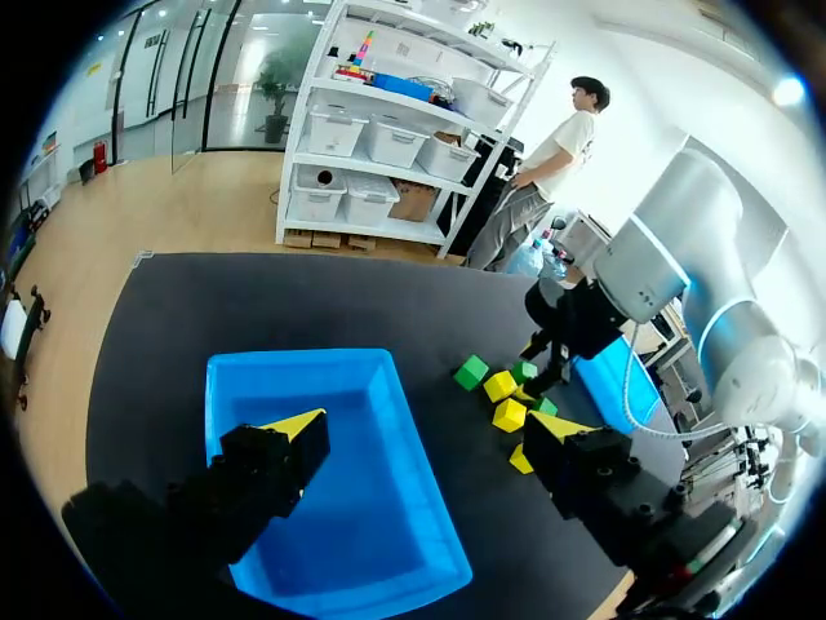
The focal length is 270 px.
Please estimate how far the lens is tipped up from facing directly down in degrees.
48 deg
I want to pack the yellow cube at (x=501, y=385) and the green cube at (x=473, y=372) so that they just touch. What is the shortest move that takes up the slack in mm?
10 mm
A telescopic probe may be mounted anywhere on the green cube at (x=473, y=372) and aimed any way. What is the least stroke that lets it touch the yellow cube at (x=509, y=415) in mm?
40 mm
